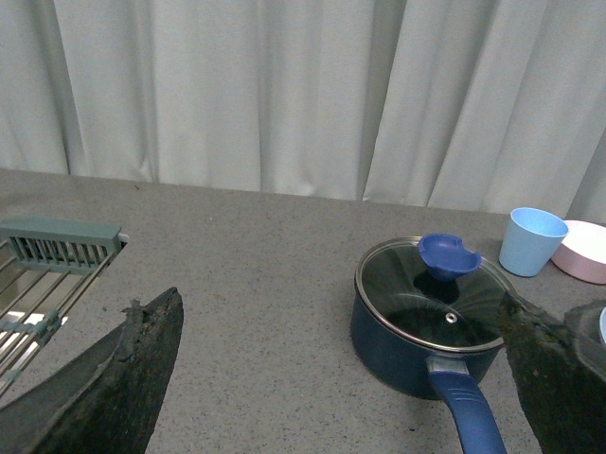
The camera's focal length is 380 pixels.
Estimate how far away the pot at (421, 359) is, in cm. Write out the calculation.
Physical size ≈ 14.6 cm
Opposite edges: (352, 340), (499, 348)
Apparent size = √((499 - 352)² + (348 - 340)²) = 147 px
Distance from the camera = focal length · physical size / apparent size = 380 · 14.6 / 147 = 37.7 cm
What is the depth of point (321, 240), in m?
0.614
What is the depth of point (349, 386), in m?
0.393
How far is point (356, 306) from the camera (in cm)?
40.8
